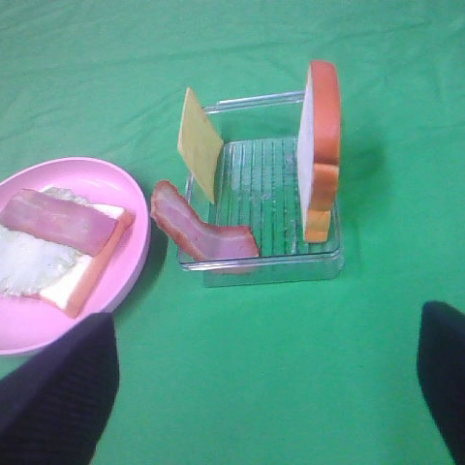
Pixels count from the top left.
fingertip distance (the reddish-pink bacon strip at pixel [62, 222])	15 in
